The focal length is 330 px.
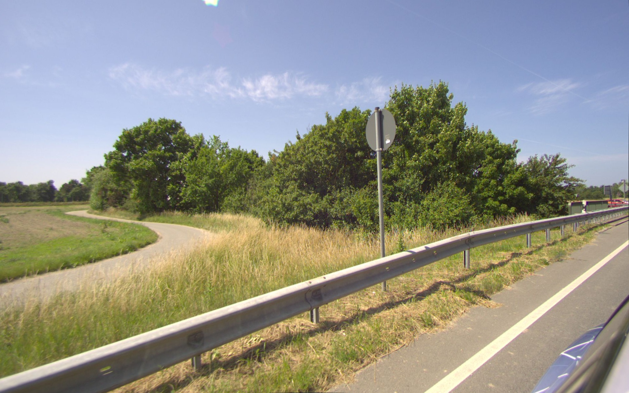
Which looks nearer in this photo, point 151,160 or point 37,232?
point 37,232

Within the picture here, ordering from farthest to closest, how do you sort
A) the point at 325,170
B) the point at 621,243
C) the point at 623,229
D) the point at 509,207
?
the point at 509,207 > the point at 325,170 > the point at 623,229 > the point at 621,243

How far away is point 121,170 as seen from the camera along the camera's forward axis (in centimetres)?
3694

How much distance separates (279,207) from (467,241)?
1156 cm

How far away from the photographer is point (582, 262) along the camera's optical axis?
7163mm

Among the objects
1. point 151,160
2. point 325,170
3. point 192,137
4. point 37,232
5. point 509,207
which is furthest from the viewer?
point 192,137

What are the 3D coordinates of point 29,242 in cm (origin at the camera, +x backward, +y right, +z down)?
(-1850, -1595, 274)

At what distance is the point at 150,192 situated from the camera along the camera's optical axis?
1428 inches

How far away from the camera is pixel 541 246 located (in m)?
8.85

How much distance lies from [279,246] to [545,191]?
28822 mm

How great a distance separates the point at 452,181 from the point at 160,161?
31141 mm

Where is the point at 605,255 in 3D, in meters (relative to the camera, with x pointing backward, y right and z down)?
(-7.99, 7.24, 1.49)

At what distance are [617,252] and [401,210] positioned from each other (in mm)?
8782

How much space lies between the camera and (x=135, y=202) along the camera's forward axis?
42246mm

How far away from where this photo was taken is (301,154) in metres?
18.6

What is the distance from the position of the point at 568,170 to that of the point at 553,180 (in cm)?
130

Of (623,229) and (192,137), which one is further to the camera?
(192,137)

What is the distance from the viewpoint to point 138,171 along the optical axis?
114 feet

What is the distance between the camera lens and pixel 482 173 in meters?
30.2

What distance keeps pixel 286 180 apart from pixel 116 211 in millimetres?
32096

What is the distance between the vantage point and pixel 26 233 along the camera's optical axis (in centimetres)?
2376

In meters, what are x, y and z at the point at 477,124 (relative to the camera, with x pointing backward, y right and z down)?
(-17.99, 9.23, -3.64)

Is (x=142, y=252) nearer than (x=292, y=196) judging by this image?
Yes
